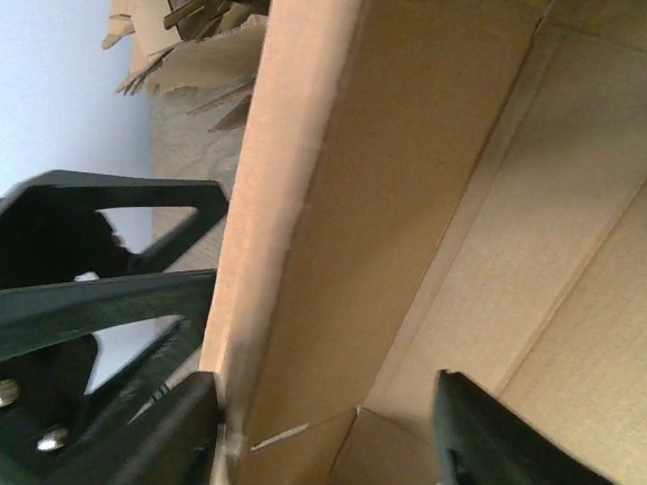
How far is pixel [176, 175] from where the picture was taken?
50.2 cm
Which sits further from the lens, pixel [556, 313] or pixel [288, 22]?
pixel [556, 313]
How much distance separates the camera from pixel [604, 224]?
14.0 cm
